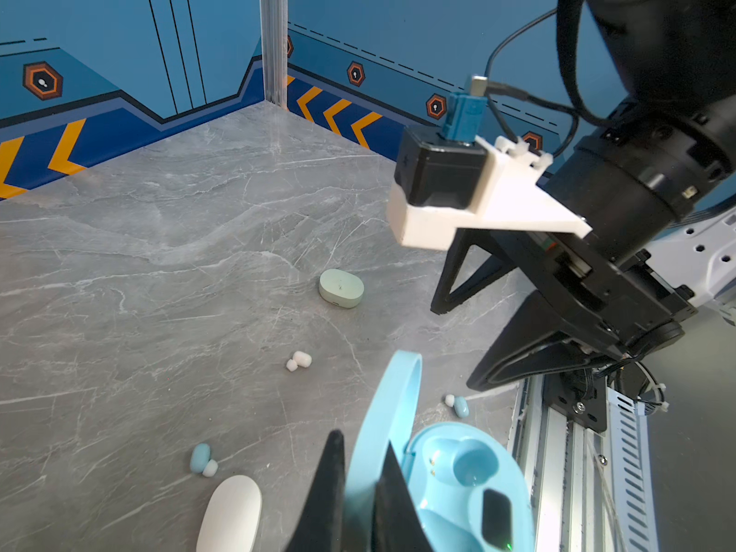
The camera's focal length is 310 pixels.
Query: Looking at this photo, what's the depth of the spot at pixel (635, 437), in mm?
Result: about 378 millimeters
Query: Quick one: the spot at pixel (470, 470) or the spot at pixel (28, 357), which is farther out from the camera?
Result: the spot at pixel (28, 357)
Query: For this image, determine the depth of the spot at pixel (194, 107). (in mm)
Result: about 633 millimeters
